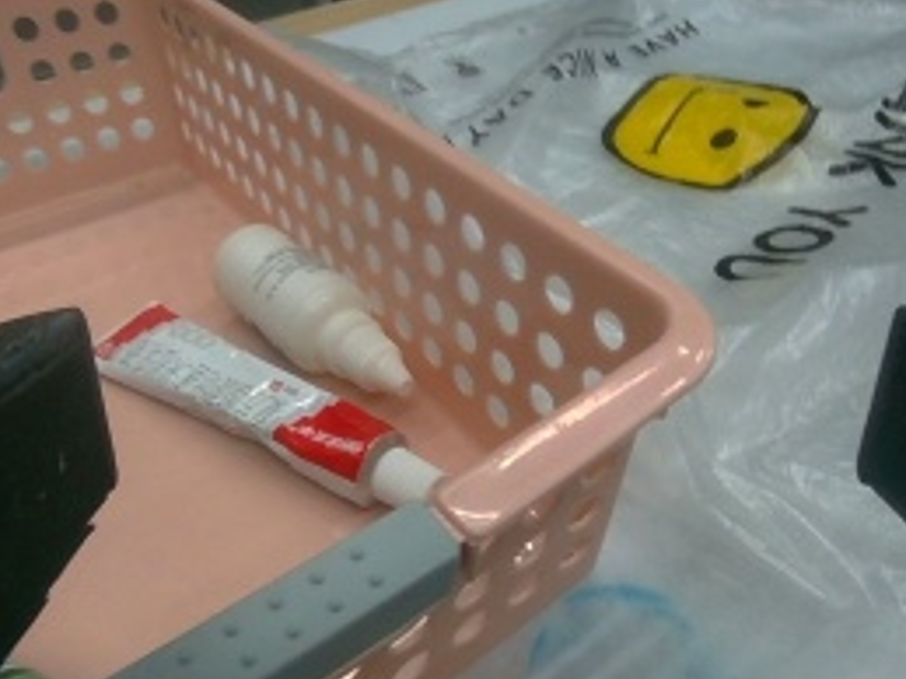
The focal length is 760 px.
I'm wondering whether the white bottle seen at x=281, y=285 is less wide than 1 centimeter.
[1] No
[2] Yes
[1] No
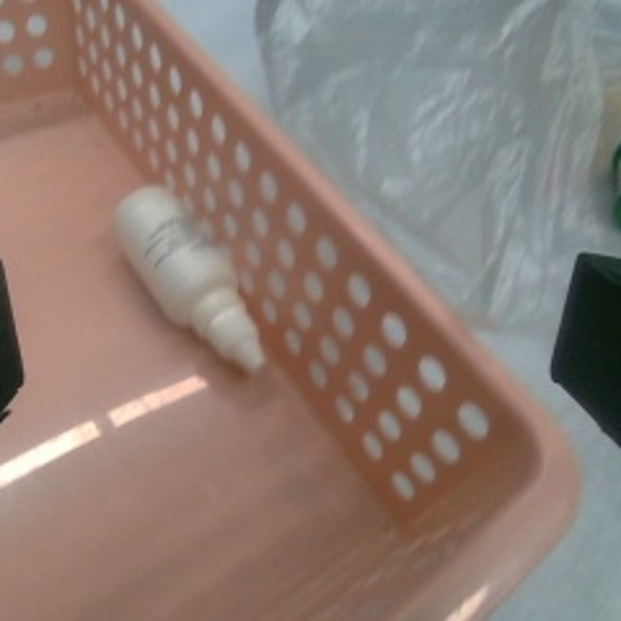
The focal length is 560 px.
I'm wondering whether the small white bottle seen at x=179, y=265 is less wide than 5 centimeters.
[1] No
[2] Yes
[2] Yes
